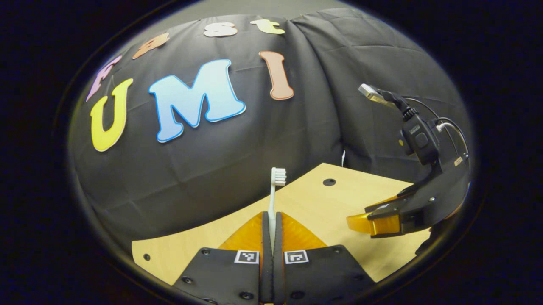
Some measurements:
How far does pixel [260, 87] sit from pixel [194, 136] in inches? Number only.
13.9
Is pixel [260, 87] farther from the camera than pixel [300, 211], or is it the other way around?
pixel [260, 87]
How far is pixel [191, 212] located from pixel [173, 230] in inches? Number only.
6.6
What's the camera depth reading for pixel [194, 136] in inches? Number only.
17.2
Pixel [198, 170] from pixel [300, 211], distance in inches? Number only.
16.3
